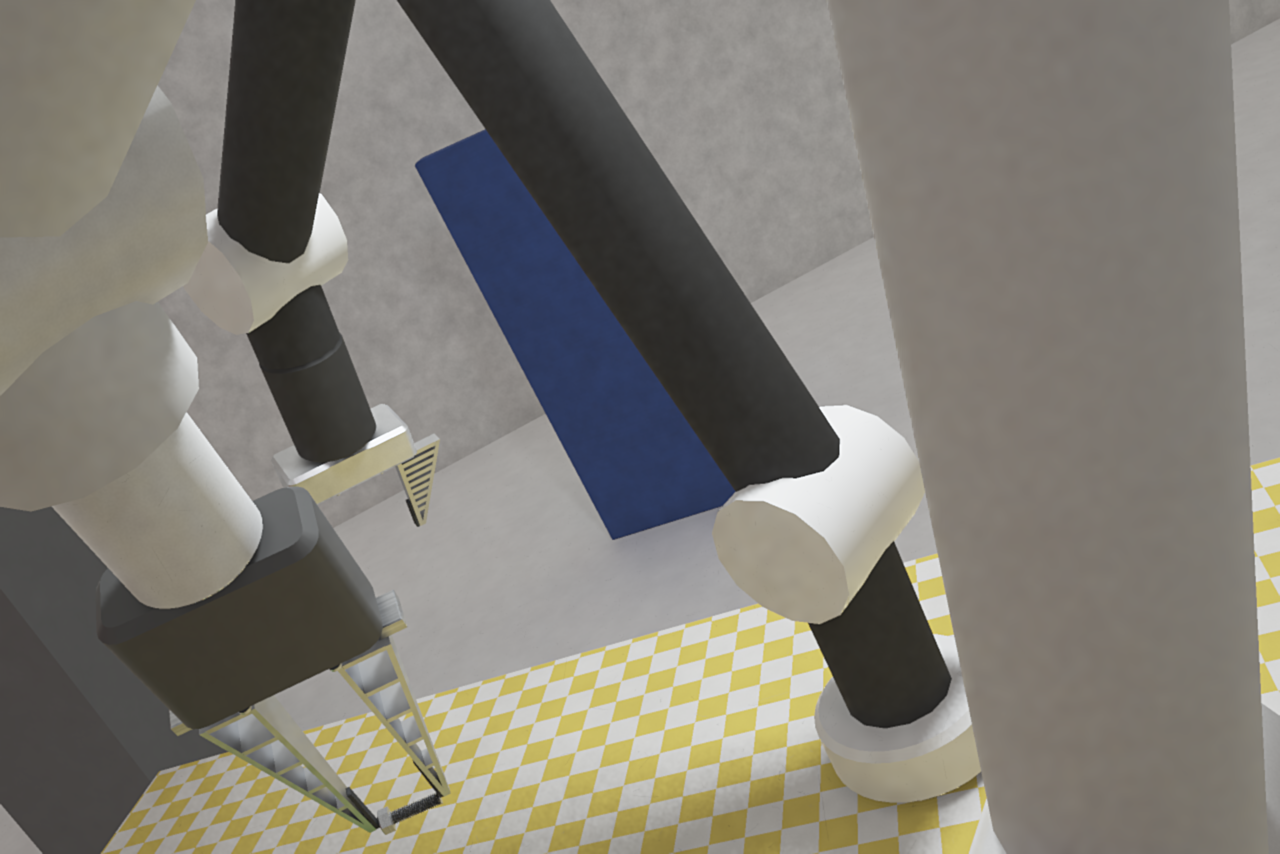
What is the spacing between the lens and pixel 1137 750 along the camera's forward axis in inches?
10.29

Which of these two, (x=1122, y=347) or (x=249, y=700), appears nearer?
(x=1122, y=347)

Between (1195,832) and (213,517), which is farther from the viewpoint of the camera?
(213,517)

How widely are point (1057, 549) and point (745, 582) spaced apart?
349mm

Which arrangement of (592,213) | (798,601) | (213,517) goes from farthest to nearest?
(798,601), (592,213), (213,517)

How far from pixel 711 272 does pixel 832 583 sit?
0.499ft

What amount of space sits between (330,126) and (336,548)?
0.346 metres

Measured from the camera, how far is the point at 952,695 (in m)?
0.603

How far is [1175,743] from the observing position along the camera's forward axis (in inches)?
10.22

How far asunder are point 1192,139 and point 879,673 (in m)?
0.424

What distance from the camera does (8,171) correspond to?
9.90 inches

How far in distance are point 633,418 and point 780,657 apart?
1.685 m

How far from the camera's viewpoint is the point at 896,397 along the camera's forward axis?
8.493 feet

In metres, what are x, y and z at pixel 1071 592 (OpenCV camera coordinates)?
(0.088, 0.034, 0.243)

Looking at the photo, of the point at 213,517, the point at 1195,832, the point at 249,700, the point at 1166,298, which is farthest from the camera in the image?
the point at 249,700

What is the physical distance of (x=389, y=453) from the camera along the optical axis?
33.13 inches

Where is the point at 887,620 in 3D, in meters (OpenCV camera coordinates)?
(0.120, 0.094, 0.577)

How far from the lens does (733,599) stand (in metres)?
2.163

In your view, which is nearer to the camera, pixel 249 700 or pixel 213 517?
pixel 213 517

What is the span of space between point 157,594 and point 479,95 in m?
0.262

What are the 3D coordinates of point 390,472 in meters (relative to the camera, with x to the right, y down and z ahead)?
(-0.717, 0.131, 3.412)

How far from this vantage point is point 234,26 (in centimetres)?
60.6

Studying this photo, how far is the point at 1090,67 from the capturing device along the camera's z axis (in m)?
0.190
